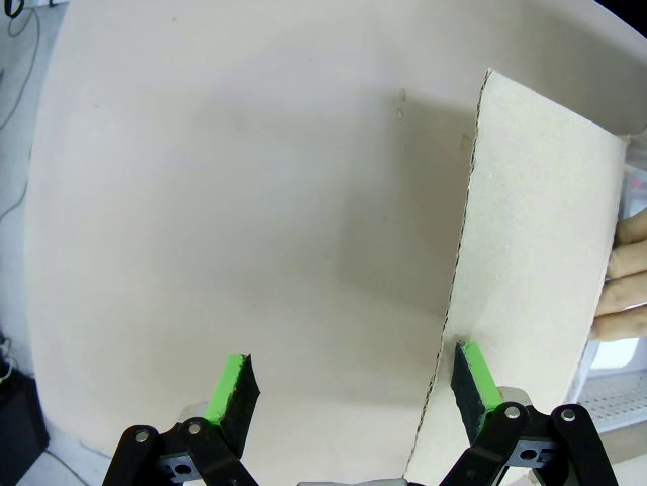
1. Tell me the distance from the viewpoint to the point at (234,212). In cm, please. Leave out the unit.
27.3
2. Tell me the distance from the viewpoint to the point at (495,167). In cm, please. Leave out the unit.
12.7
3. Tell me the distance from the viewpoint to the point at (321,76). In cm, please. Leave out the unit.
25.1
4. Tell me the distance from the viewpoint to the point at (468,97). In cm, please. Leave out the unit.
25.0
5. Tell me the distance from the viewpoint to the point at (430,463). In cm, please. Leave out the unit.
15.4
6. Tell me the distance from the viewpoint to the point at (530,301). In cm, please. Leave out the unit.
14.0
